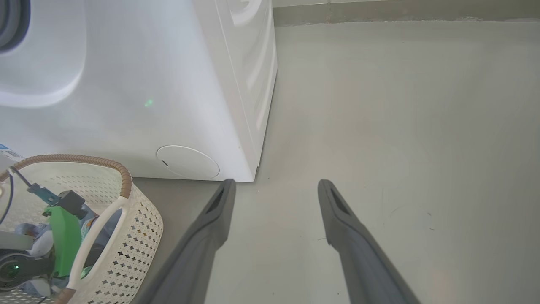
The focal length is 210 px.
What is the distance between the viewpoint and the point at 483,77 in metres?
0.516

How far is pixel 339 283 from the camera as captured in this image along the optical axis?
11.30 inches

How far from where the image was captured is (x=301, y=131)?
48.0 cm

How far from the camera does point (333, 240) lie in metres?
0.085

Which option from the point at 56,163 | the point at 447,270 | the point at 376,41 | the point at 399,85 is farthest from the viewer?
the point at 376,41

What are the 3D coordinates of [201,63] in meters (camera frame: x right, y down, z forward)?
(-0.063, -0.081, 0.194)

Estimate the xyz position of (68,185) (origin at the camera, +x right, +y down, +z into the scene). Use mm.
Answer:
(-379, 67, 381)

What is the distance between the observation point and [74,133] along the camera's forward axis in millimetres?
322

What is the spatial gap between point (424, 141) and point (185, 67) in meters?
0.455

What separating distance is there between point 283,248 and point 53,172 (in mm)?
425

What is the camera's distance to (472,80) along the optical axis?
20.26 inches

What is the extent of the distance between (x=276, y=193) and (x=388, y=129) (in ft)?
0.924

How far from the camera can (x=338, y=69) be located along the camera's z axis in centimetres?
62.0

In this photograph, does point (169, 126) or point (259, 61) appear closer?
point (169, 126)

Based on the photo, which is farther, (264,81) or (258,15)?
(264,81)

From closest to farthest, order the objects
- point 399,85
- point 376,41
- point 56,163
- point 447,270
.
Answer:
1. point 447,270
2. point 56,163
3. point 399,85
4. point 376,41

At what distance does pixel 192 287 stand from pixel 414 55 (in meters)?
0.795

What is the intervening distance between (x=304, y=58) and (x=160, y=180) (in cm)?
55.7

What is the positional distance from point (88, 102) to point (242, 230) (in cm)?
28.5

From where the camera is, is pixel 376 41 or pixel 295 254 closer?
pixel 295 254

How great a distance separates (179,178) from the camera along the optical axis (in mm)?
402

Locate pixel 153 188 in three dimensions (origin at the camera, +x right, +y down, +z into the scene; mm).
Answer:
(-234, 77, 422)

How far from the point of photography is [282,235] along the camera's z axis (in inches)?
13.33
